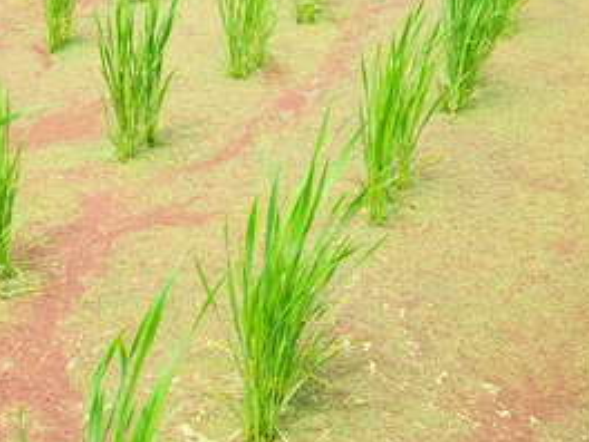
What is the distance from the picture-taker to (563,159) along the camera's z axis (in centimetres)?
222

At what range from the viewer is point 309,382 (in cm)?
151

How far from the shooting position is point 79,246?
1.80 meters

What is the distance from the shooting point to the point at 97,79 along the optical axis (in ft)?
8.14

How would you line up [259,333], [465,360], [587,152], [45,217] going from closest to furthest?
1. [259,333]
2. [465,360]
3. [45,217]
4. [587,152]

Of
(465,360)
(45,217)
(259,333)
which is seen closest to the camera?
(259,333)

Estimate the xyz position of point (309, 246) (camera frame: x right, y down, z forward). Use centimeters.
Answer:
(3, 5, 185)

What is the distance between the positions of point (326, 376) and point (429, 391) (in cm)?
15

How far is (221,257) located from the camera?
1.80 metres

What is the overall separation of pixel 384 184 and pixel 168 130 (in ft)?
2.09

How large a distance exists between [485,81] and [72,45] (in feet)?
3.67

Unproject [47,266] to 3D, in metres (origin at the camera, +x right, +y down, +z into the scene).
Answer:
(-0.45, 0.08, 1.74)

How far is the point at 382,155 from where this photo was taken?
6.10ft

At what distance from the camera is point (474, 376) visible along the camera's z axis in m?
1.54

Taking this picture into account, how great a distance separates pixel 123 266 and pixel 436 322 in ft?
1.84

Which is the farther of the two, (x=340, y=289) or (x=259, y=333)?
(x=340, y=289)

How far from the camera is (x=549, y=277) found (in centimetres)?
180

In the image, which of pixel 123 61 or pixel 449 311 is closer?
pixel 449 311

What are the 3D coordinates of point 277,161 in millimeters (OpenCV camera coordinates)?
(-39, -130, 2153)

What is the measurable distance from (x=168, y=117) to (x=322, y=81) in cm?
45

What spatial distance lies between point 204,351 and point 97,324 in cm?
19

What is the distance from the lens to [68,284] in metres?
1.69
